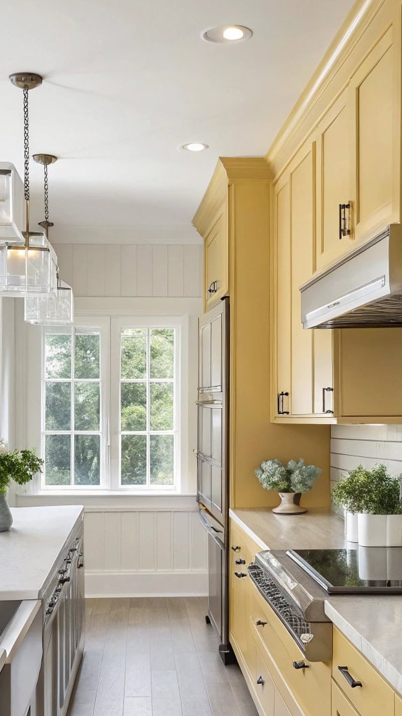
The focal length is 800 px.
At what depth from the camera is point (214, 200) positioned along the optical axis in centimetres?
505

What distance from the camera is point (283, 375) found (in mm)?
4172

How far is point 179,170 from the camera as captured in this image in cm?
474

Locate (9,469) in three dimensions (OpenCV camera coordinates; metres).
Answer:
(-0.85, 0.49, 3.52)

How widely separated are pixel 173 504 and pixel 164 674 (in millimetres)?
1927

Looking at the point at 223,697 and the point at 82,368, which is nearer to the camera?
the point at 223,697

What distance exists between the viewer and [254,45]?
3.14 meters

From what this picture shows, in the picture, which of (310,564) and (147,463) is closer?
(310,564)

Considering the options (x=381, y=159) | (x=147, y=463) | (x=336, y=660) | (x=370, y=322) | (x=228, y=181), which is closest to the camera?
(x=336, y=660)

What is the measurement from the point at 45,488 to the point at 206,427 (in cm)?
167

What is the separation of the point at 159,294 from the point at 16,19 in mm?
3358

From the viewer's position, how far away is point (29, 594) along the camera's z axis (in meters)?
2.38

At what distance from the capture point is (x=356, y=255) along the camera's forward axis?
2.53 metres

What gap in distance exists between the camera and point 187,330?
20.3 feet

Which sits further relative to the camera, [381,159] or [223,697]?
[223,697]

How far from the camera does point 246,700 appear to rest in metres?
3.78

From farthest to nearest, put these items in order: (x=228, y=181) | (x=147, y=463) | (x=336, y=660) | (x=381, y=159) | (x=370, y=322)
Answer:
(x=147, y=463) → (x=228, y=181) → (x=370, y=322) → (x=381, y=159) → (x=336, y=660)

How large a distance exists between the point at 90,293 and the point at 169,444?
50.9 inches

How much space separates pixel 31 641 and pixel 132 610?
349 centimetres

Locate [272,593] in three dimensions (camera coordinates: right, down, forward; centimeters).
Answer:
(23, 76, 253)

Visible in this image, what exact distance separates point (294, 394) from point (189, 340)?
2352 mm

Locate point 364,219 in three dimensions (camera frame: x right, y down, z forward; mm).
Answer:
(546, -458, 2744)

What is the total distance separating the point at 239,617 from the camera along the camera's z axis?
4069mm
